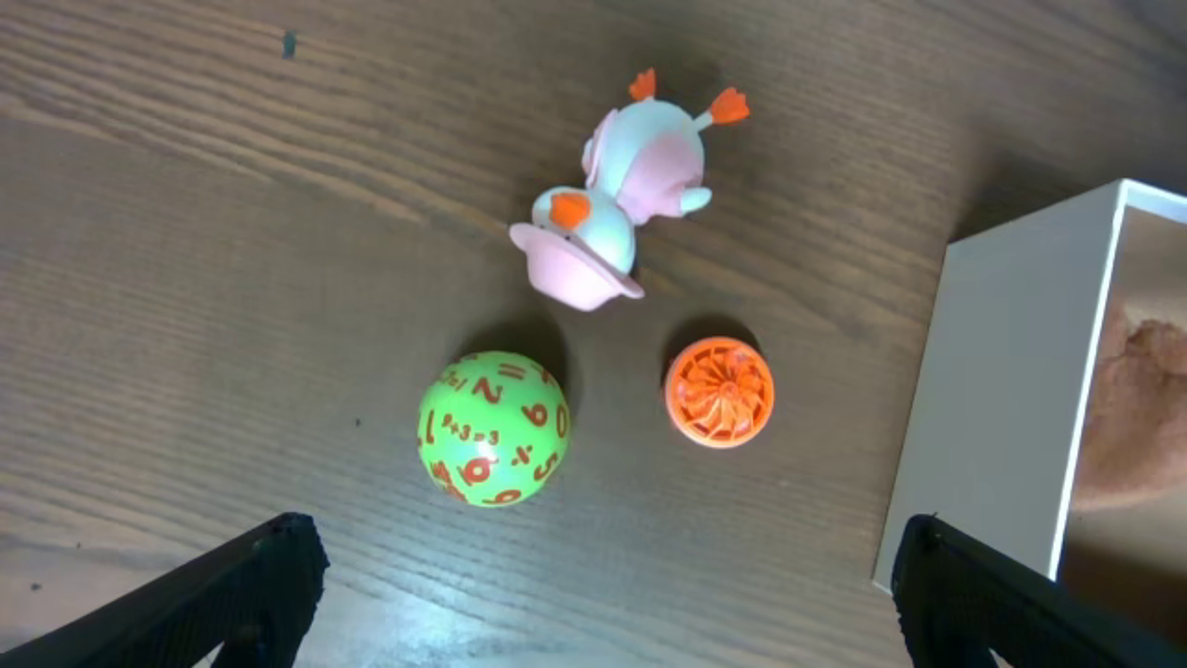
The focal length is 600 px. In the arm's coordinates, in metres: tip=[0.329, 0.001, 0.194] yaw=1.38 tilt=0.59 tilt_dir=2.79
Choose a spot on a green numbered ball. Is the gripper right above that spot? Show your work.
Green numbered ball: pixel (492, 425)
Where the gripper would land: (554, 465)
Offset right in the picture ≈ -0.024 m
Offset up in the picture ≈ 0.016 m
Picture right, in the arm's axes = (cos(yaw), sin(yaw)) = (cos(1.38), sin(1.38)) = (0.190, 0.982)
Picture up, in the arm's axes = (-sin(yaw), cos(yaw)) = (-0.982, 0.190)
Move = offset right × picture right + offset up × picture up = -0.024 × (0.190, 0.982) + 0.016 × (-0.982, 0.190) = (-0.020, -0.021) m
Goal = tip + move = (0.329, 0.001) + (-0.020, -0.021) = (0.309, -0.020) m
Length of the move = √((-0.020)² + (-0.021)²) = 0.029 m
Lined up (within 0.02 m)? 0.029 ≥ 0.02, so no
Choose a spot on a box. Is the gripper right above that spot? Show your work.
Box: pixel (1028, 277)
Where the gripper would land: (554, 465)
Offset right in the picture ≈ 0.203 m
Offset up in the picture ≈ 0.081 m
Picture right, in the arm's axes = (cos(yaw), sin(yaw)) = (cos(1.38), sin(1.38)) = (0.190, 0.982)
Picture up, in the arm's axes = (-sin(yaw), cos(yaw)) = (-0.982, 0.190)
Move = offset right × picture right + offset up × picture up = 0.203 × (0.190, 0.982) + 0.081 × (-0.982, 0.190) = (-0.041, 0.215) m
Goal = tip + move = (0.329, 0.001) + (-0.041, 0.215) = (0.288, 0.216) m
Length of the move = √((-0.041)² + 0.215²) = 0.219 m
Lined up (within 0.02 m)? 0.219 ≥ 0.02, so no
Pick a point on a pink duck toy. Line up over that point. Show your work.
Pink duck toy: pixel (644, 149)
Where the gripper would land: (554, 465)
Offset right in the picture ≈ 0.037 m
Offset up in the picture ≈ 0.136 m
Picture right, in the arm's axes = (cos(yaw), sin(yaw)) = (cos(1.38), sin(1.38)) = (0.190, 0.982)
Picture up, in the arm's axes = (-sin(yaw), cos(yaw)) = (-0.982, 0.190)
Move = offset right × picture right + offset up × picture up = 0.037 × (0.190, 0.982) + 0.136 × (-0.982, 0.190) = (-0.127, 0.062) m
Goal = tip + move = (0.329, 0.001) + (-0.127, 0.062) = (0.202, 0.063) m
Length of the move = √((-0.127)² + 0.062²) = 0.141 m
Already lined up (within 0.02 m)? 0.141 ≥ 0.02, so no
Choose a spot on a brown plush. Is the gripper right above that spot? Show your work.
Brown plush: pixel (1132, 466)
Where the gripper would land: (554, 465)
Offset right in the picture ≈ 0.251 m
Offset up in the picture ≈ 0.001 m
Picture right, in the arm's axes = (cos(yaw), sin(yaw)) = (cos(1.38), sin(1.38)) = (0.190, 0.982)
Picture up, in the arm's axes = (-sin(yaw), cos(yaw)) = (-0.982, 0.190)
Move = offset right × picture right + offset up × picture up = 0.251 × (0.190, 0.982) + 0.001 × (-0.982, 0.190) = (0.047, 0.247) m
Goal = tip + move = (0.329, 0.001) + (0.047, 0.247) = (0.376, 0.248) m
Length of the move = √(0.047² + 0.247²) = 0.251 m
Lined up (within 0.02 m)? 0.251 ≥ 0.02, so no
